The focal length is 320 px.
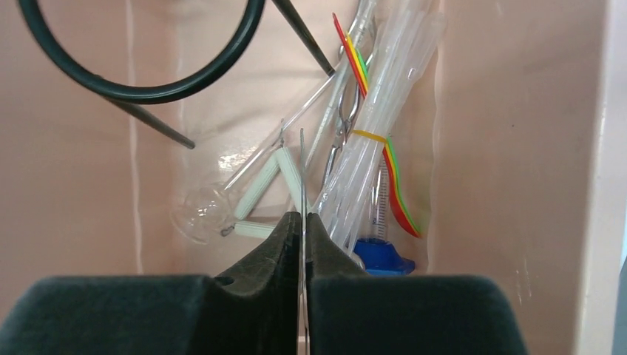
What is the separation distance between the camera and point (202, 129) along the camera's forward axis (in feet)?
0.75

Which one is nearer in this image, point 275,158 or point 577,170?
point 577,170

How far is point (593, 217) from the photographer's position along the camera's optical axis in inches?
3.42

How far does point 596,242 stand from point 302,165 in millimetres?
157

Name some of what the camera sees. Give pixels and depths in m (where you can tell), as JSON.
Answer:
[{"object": "black wire ring stand", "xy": [142, 94]}, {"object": "red-yellow thin rod", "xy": [357, 61], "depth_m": 0.192}, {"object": "thin metal rod", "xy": [302, 163], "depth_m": 0.220}, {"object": "round-bottomed glass flask", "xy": [200, 214]}]

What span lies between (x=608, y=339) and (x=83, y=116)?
0.22 m

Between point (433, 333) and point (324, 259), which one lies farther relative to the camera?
point (324, 259)

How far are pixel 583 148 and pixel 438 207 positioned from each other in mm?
104

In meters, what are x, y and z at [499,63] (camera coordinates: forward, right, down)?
(0.129, 0.075, -0.047)

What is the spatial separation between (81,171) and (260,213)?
112 mm

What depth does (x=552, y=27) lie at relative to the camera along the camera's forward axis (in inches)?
3.96

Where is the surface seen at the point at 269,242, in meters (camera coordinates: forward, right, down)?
(0.106, -0.015, 0.021)

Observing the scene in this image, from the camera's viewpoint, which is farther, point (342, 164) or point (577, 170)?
point (342, 164)

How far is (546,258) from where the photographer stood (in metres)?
0.10

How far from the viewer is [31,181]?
12.7 cm

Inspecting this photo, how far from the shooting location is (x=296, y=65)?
222mm

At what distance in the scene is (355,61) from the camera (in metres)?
0.19

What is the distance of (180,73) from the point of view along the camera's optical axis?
225 millimetres
